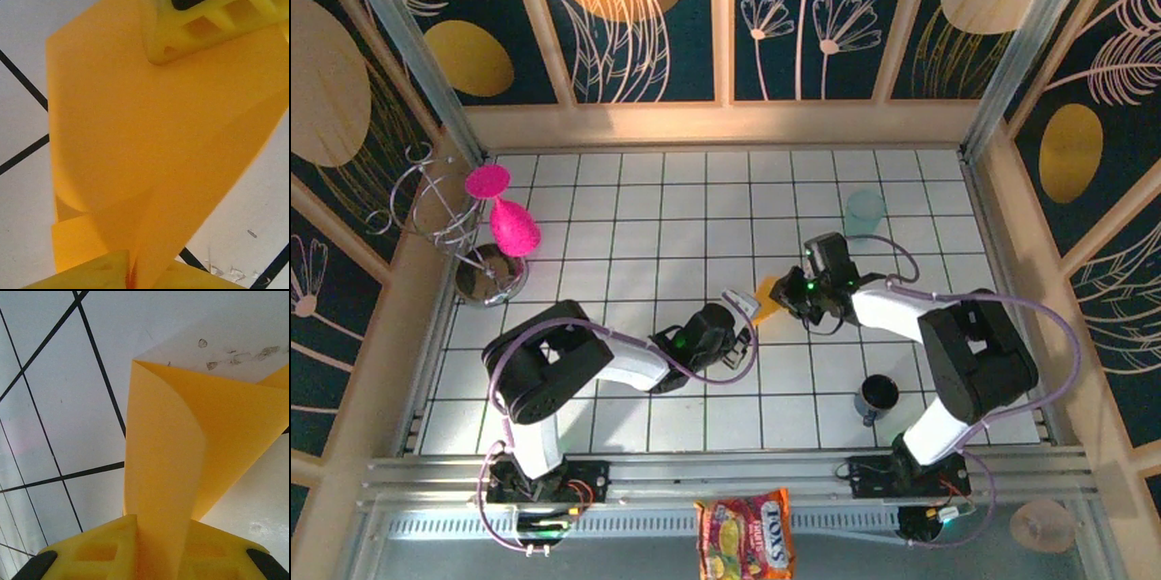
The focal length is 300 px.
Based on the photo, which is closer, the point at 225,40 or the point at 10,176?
the point at 225,40

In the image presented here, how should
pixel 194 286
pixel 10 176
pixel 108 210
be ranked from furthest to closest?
pixel 10 176 → pixel 108 210 → pixel 194 286

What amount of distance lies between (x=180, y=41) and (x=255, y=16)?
0.021m

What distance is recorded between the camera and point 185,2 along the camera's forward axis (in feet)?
0.231

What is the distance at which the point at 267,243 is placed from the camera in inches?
4.53

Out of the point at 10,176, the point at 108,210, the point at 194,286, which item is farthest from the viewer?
the point at 10,176

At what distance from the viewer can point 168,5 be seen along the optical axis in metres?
0.073

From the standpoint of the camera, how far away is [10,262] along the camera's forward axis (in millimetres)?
106

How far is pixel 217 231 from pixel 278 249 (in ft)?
0.077

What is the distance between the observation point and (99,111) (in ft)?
0.389

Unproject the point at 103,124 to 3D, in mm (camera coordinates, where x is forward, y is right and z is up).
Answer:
(116, -16, 7)

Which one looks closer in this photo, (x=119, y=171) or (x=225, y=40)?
(x=225, y=40)

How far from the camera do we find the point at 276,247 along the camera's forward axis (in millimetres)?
115

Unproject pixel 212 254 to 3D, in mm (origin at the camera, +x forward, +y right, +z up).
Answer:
(112, 25, -41)

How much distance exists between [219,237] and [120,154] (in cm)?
4.9

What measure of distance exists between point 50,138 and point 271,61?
9.2cm

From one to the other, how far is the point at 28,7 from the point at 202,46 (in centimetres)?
13.1

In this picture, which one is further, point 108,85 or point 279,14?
point 108,85

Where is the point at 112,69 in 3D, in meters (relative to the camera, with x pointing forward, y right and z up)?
(0.121, -0.013, 0.030)

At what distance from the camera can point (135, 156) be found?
107 millimetres

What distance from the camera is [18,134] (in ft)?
0.435

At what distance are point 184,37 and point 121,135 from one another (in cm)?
4.2

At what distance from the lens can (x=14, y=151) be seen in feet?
0.422
